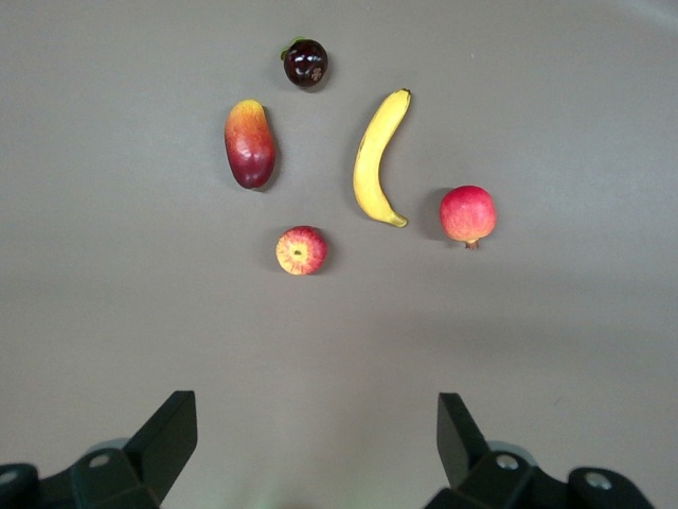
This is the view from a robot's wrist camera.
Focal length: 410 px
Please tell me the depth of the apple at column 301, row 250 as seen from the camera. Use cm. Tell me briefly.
It's roughly 56.7 cm from the lens.

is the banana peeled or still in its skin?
still in its skin

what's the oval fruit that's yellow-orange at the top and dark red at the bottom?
a mango

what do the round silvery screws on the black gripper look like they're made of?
metal

